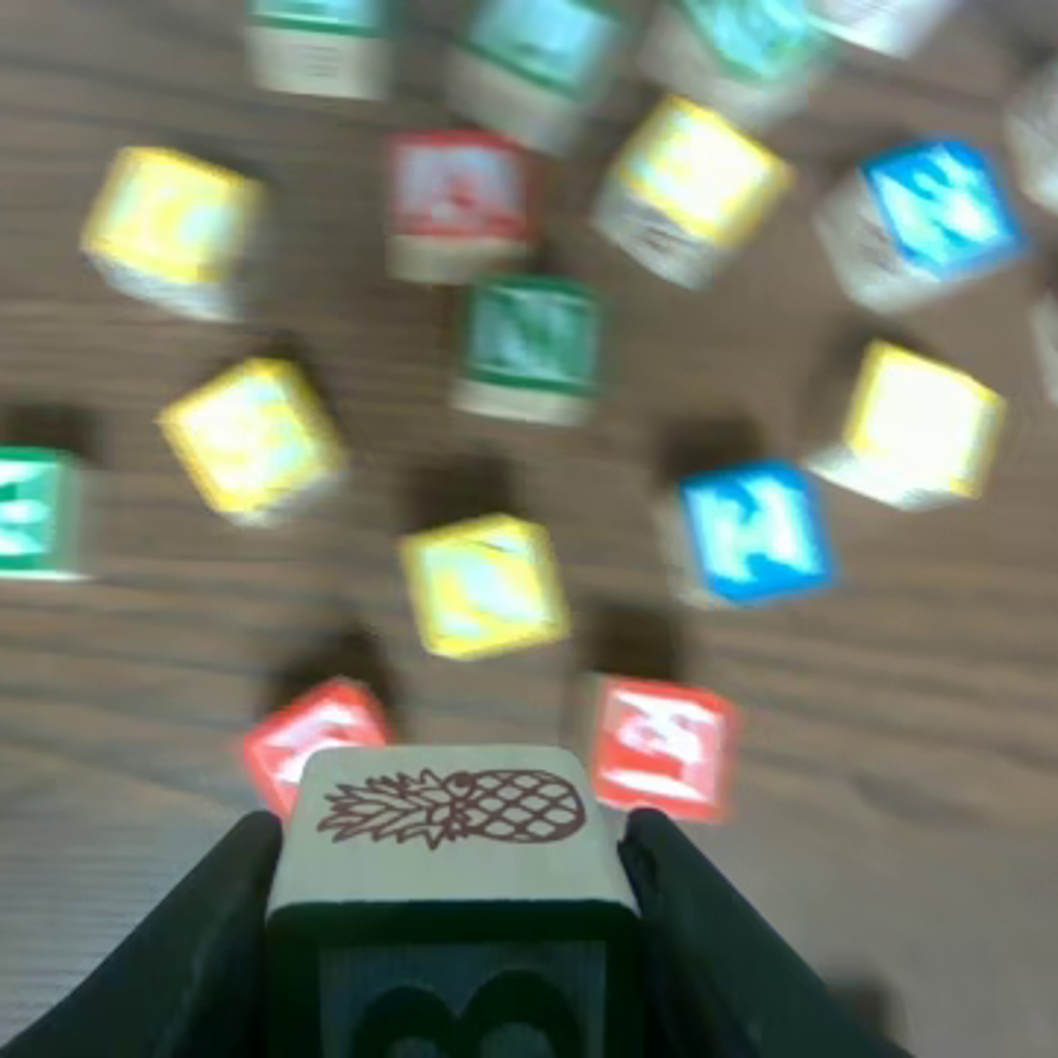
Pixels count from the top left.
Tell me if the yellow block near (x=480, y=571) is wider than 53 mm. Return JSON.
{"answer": false}
